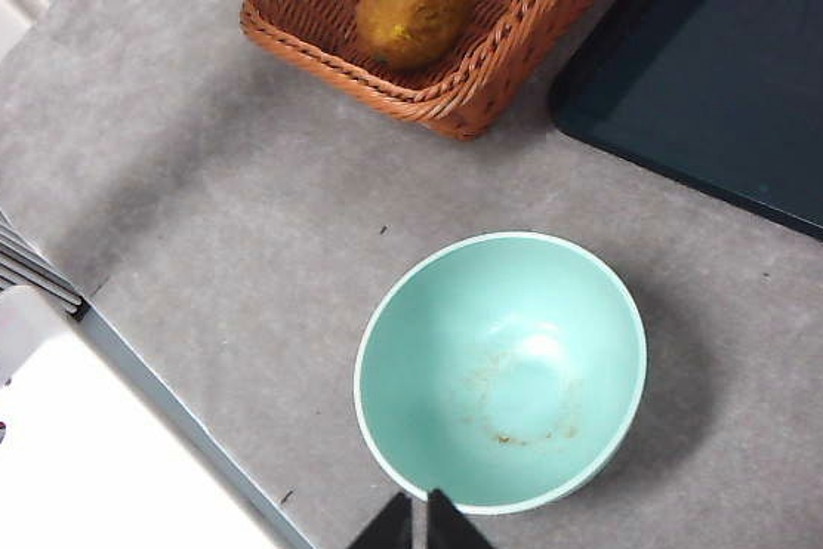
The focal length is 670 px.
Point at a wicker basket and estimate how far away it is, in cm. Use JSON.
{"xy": [478, 74], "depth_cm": 32.1}
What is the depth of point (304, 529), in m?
0.330
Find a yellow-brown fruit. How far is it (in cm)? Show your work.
Pixel: (409, 27)
Opposite edges: (357, 35), (459, 35)
Apparent span = 459 - 357 = 102 px
Real span ~ 6.0 cm
Depth = focal length * real span / apparent span = 670 * 6.0 / 102 = 39.4 cm
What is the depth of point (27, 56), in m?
0.615
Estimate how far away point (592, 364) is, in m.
0.295
